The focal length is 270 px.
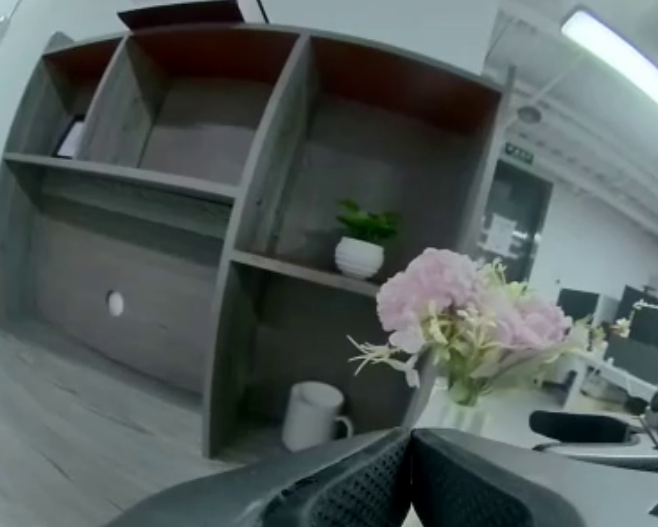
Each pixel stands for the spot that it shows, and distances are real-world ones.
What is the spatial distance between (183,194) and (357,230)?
0.278 m

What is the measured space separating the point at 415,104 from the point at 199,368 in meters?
0.558

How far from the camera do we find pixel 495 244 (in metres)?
2.835

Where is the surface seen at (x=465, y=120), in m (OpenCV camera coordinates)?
(0.191, -0.221, 0.351)

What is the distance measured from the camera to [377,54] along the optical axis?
29.5cm

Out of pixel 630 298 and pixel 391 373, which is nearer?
pixel 391 373

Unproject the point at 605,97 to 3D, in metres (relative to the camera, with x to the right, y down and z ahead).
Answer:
(2.063, -1.460, 1.303)

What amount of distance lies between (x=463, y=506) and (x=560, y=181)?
389.3cm

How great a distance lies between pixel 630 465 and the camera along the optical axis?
7.3 cm

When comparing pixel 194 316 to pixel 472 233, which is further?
pixel 194 316

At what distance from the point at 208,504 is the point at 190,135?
0.540m

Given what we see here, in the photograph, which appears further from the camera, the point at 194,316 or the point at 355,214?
the point at 194,316

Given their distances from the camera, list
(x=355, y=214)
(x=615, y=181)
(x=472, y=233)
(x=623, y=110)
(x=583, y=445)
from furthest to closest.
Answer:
1. (x=615, y=181)
2. (x=623, y=110)
3. (x=355, y=214)
4. (x=472, y=233)
5. (x=583, y=445)

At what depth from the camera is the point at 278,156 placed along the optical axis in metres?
0.356

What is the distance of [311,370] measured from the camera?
0.431 metres

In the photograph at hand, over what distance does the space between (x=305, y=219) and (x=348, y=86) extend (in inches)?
8.41

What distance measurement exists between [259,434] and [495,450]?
423 millimetres

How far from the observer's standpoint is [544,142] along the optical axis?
2268 mm

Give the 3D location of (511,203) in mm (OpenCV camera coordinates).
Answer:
(2153, -795, 2773)

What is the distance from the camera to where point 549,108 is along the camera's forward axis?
1754 mm

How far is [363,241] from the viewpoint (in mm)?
329

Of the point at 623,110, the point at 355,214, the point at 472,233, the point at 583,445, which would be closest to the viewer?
the point at 583,445

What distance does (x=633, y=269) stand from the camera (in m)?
2.255
